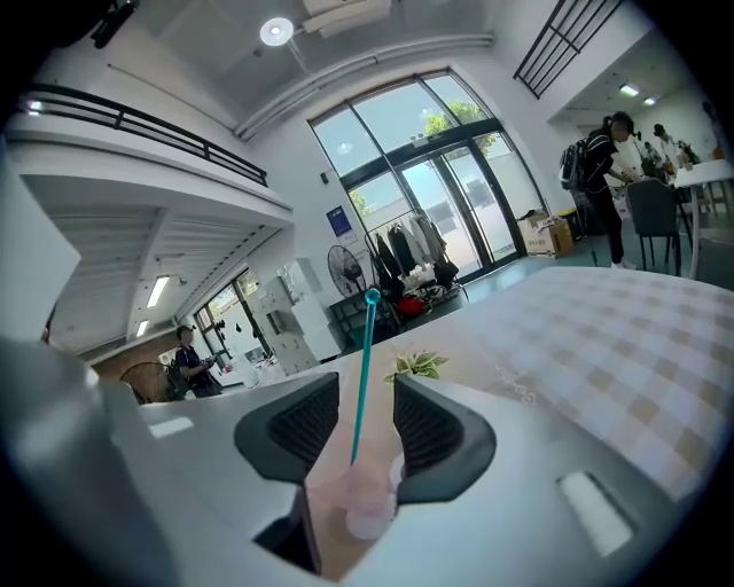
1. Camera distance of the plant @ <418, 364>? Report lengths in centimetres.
24.7 cm.
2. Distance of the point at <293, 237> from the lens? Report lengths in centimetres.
280.8 cm.
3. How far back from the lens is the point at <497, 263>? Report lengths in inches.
106.0 in.
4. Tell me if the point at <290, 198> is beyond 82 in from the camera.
Yes.
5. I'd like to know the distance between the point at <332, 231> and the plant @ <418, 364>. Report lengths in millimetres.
2753 mm.
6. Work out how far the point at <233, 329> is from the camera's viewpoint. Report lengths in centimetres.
360.9 cm.
